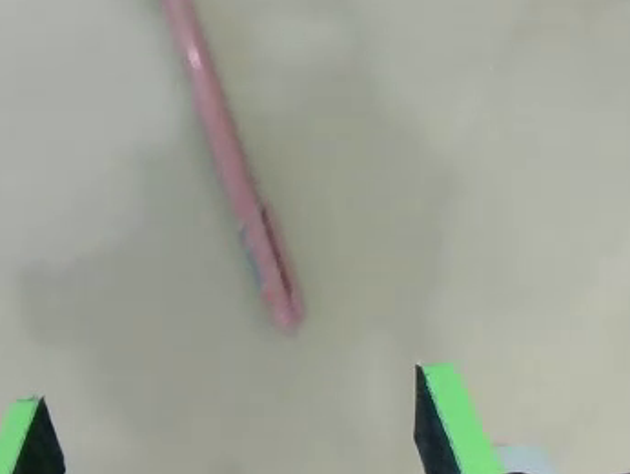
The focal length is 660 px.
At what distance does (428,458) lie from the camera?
132 mm

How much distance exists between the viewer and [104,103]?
0.221 m

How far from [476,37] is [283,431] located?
0.170m

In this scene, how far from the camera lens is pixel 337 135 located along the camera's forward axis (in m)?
0.234

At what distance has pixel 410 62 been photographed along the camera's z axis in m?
0.232

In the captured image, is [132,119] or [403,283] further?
[403,283]

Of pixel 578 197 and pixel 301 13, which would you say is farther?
pixel 578 197

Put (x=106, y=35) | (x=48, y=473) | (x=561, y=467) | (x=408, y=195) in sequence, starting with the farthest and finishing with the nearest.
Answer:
(x=561, y=467) → (x=408, y=195) → (x=106, y=35) → (x=48, y=473)

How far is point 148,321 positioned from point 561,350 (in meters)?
0.171

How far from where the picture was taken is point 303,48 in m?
0.226

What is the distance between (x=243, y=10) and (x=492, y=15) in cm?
9.2

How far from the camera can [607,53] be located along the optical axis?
0.240 metres

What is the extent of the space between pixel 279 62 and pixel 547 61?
10.3 centimetres

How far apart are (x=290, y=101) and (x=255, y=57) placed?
0.78 inches

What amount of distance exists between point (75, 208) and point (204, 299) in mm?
59

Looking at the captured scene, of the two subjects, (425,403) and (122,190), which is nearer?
(425,403)

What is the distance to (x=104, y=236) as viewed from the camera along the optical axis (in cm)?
23.2

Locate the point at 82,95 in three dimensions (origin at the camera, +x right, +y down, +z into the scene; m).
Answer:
(-0.082, -0.050, 0.220)

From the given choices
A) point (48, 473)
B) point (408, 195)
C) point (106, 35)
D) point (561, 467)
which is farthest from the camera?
point (561, 467)

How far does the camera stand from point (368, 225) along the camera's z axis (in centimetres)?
24.3

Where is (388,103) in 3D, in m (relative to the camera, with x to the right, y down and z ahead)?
(0.027, -0.048, 0.234)

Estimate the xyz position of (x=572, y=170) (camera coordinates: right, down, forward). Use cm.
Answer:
(10.3, -2.5, 24.8)

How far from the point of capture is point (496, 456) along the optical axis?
114mm
